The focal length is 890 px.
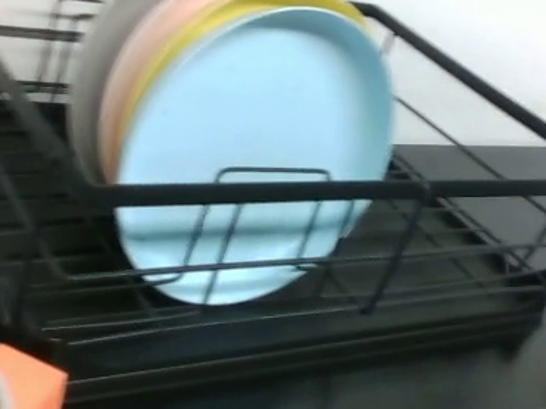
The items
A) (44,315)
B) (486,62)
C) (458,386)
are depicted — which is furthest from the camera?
(486,62)

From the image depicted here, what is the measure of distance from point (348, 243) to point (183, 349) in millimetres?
227

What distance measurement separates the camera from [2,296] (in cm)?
47.0

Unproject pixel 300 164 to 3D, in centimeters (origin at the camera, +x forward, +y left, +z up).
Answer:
(59.3, -1.9, 2.7)

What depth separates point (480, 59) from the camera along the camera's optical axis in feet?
3.135

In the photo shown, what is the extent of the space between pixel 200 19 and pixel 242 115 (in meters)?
0.074

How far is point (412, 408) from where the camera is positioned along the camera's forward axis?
0.535 meters

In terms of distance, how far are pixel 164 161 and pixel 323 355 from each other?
0.153 m

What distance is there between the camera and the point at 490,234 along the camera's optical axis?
76.2cm

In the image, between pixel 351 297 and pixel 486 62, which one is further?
pixel 486 62

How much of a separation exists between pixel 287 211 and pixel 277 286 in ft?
0.172

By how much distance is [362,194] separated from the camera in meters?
0.482

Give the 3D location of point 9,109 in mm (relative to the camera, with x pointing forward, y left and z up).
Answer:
(683, 202, 73)

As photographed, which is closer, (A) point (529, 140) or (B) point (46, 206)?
(B) point (46, 206)

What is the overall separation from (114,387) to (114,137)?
0.457 ft

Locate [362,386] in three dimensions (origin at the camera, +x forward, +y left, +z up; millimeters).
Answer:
(538, -55, -111)

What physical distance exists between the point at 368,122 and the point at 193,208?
144mm

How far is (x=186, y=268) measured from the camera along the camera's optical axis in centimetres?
49.7

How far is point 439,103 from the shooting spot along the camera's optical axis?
953 mm

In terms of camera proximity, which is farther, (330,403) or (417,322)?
(417,322)

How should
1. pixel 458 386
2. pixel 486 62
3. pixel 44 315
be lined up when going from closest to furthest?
pixel 44 315, pixel 458 386, pixel 486 62

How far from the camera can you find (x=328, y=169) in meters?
0.602

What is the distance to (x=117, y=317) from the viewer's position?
0.505 m
